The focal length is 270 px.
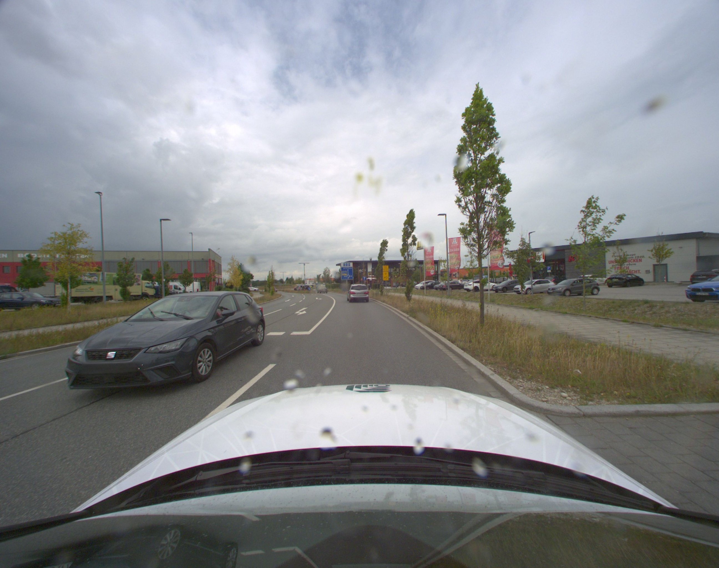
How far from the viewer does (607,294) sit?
70.2ft

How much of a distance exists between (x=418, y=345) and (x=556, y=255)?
51.0 metres

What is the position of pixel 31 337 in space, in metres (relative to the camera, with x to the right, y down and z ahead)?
(-11.35, 1.85, 9.16)

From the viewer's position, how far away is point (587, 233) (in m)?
13.9

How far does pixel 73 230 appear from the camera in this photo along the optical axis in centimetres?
1566

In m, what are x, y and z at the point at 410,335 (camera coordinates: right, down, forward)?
(1.33, 1.53, 7.83)

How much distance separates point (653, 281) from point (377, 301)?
38186mm

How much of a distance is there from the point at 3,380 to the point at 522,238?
931 inches

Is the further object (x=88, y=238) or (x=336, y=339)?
(x=88, y=238)

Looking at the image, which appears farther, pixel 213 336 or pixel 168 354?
pixel 213 336

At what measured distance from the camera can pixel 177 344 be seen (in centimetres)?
408

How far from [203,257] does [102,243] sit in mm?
52941

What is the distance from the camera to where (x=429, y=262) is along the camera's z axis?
37467 mm

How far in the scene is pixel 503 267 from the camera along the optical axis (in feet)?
74.1

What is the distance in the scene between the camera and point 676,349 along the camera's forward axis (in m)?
4.84

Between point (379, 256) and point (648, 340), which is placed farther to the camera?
point (379, 256)

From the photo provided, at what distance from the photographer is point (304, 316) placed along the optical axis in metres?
13.2

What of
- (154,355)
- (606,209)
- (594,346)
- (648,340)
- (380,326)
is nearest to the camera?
(154,355)

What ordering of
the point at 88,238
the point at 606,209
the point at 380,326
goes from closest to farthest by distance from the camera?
1. the point at 380,326
2. the point at 606,209
3. the point at 88,238

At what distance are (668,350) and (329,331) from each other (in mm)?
7504

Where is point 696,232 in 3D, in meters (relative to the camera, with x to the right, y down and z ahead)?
(38.41, -5.70, 31.16)

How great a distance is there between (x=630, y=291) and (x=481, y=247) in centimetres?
2491

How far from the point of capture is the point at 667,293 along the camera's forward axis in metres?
20.1
